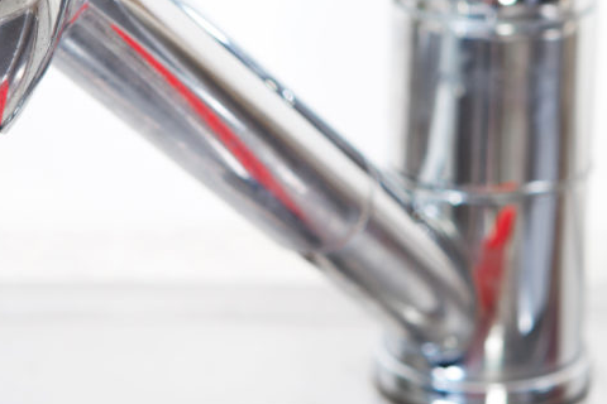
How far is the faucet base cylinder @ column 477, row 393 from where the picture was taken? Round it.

56 cm or so.

